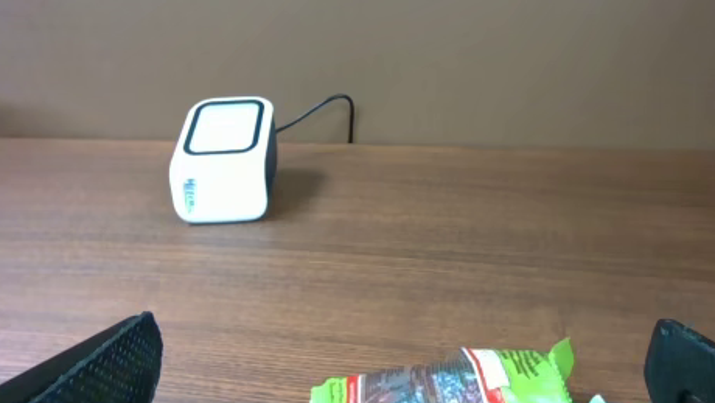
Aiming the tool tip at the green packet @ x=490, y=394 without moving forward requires 4.1 cm to the right and 13.1 cm down.
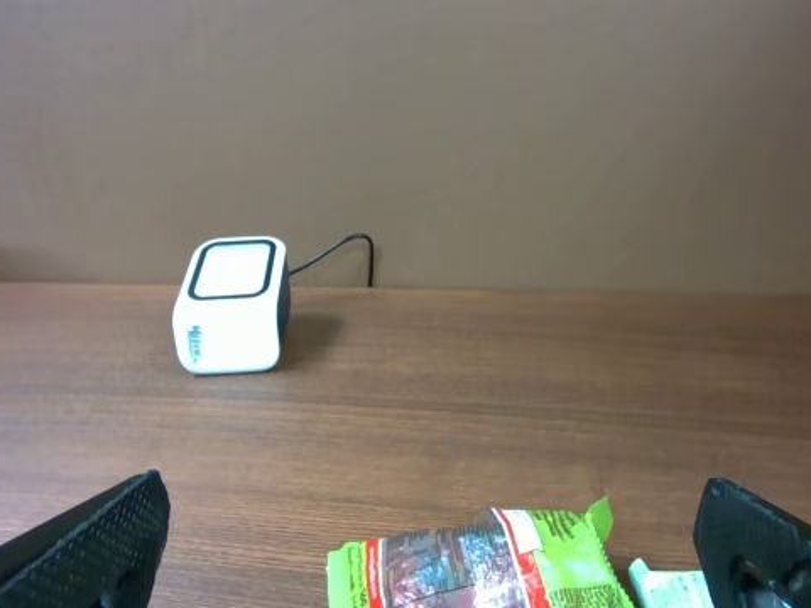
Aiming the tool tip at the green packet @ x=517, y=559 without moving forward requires 3.7 cm to the right and 13.1 cm down.
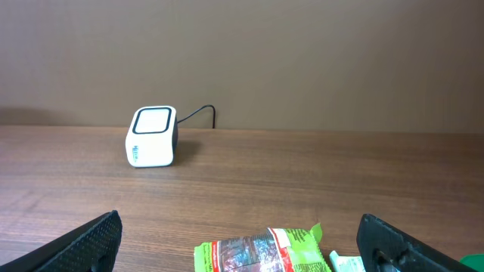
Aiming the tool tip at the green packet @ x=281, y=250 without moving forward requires 4.1 cm to the right and 13.1 cm down.
